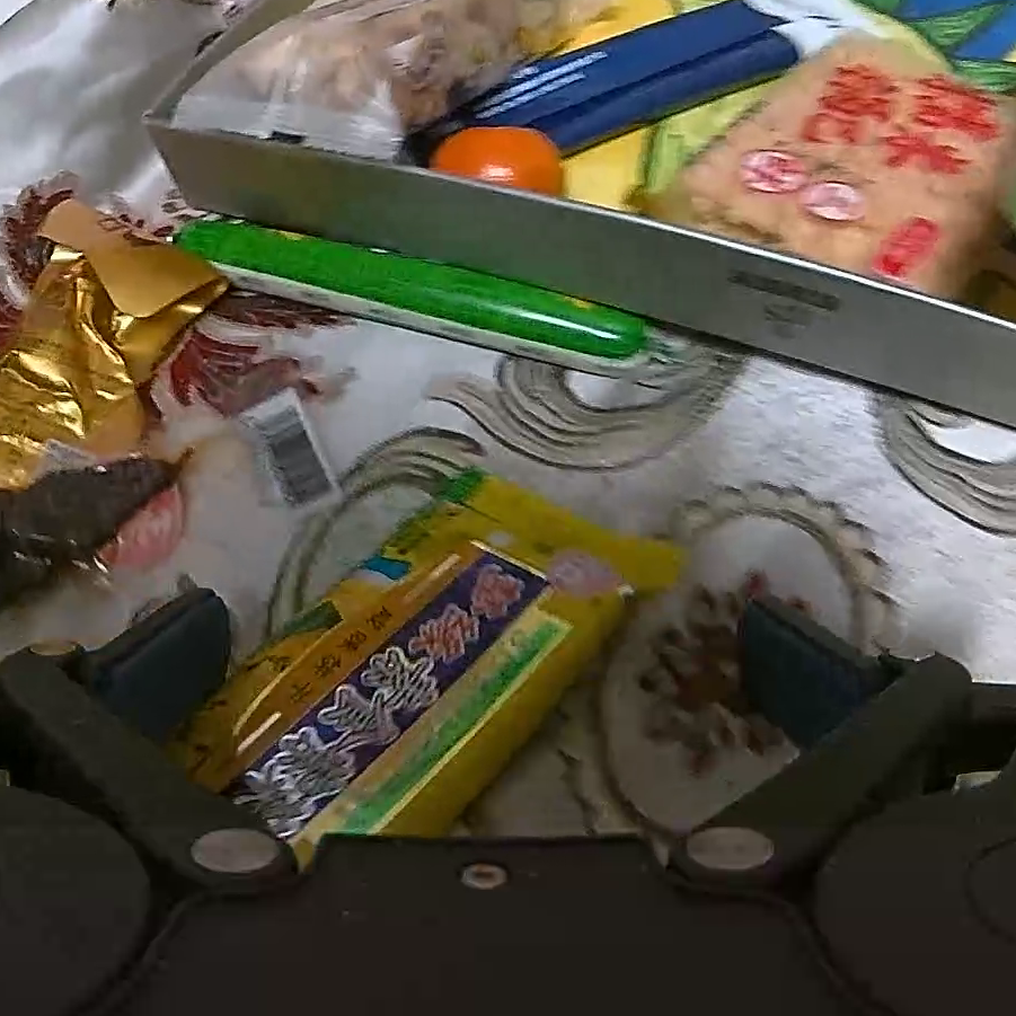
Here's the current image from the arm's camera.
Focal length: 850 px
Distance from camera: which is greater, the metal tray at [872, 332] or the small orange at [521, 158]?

The small orange

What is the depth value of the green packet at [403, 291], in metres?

0.212 m

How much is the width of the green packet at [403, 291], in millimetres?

18 mm

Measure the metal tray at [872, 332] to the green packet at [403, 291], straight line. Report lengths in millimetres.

113 mm

